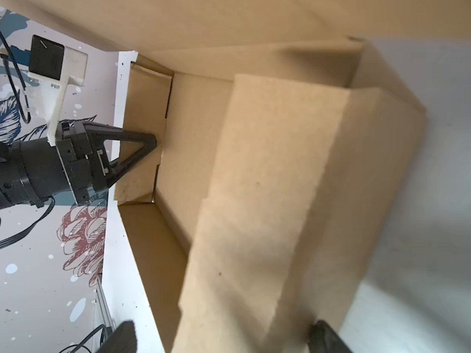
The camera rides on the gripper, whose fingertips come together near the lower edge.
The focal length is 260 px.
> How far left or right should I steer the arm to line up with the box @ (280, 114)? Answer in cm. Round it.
right 2cm
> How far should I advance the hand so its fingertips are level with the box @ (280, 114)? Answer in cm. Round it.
2cm
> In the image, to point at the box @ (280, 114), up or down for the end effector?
up
